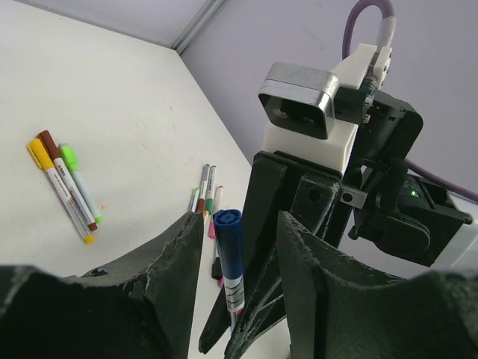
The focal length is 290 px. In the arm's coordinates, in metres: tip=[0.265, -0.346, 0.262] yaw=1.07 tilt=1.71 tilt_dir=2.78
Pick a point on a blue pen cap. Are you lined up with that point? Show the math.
Blue pen cap: pixel (228, 221)
Spot straight below the gripper: (53, 350)
Error right in the picture: about -0.015 m (as if seen from straight overhead; perspective puts the point's pixel right of the landing spot)
Error up in the picture: about -0.018 m (as if seen from straight overhead; perspective puts the point's pixel above the landing spot)
Picture right, in the arm's axes = (cos(yaw), sin(yaw)) = (cos(1.07), sin(1.07)) = (0.480, 0.877)
Picture up, in the arm's axes = (-sin(yaw), cos(yaw)) = (-0.877, 0.480)
Move = error right * picture right + error up * picture up = -0.015 * (0.480, 0.877) + (-0.018) * (-0.877, 0.480) = (0.009, -0.022) m
Goal = tip + move = (0.265, -0.346) + (0.009, -0.022) = (0.274, -0.368) m
Distance to move = sqrt(0.009^2 + (-0.022)^2) = 0.024 m
Lined up (within 0.02 m)? 0.024 >= 0.02, so no
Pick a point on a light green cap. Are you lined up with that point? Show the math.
Light green cap: pixel (69, 156)
Spot straight below the gripper: (53, 350)
Error right in the picture: about -0.088 m (as if seen from straight overhead; perspective puts the point's pixel right of the landing spot)
Error up in the picture: about 0.195 m
Picture right, in the arm's axes = (cos(yaw), sin(yaw)) = (cos(1.07), sin(1.07)) = (0.480, 0.877)
Picture up, in the arm's axes = (-sin(yaw), cos(yaw)) = (-0.877, 0.480)
Move = error right * picture right + error up * picture up = -0.088 * (0.480, 0.877) + 0.195 * (-0.877, 0.480) = (-0.213, 0.016) m
Goal = tip + move = (0.265, -0.346) + (-0.213, 0.016) = (0.052, -0.330) m
Distance to move = sqrt((-0.213)^2 + 0.016^2) = 0.214 m
Lined up (within 0.02 m)? 0.214 >= 0.02, so no
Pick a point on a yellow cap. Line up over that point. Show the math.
Yellow cap: pixel (37, 149)
Spot straight below the gripper: (53, 350)
Error right in the picture: about -0.119 m
Error up in the picture: about 0.181 m
Picture right, in the arm's axes = (cos(yaw), sin(yaw)) = (cos(1.07), sin(1.07)) = (0.480, 0.877)
Picture up, in the arm's axes = (-sin(yaw), cos(yaw)) = (-0.877, 0.480)
Move = error right * picture right + error up * picture up = -0.119 * (0.480, 0.877) + 0.181 * (-0.877, 0.480) = (-0.216, -0.017) m
Goal = tip + move = (0.265, -0.346) + (-0.216, -0.017) = (0.049, -0.363) m
Distance to move = sqrt((-0.216)^2 + (-0.017)^2) = 0.217 m
Lined up already (within 0.02 m)? 0.217 >= 0.02, so no
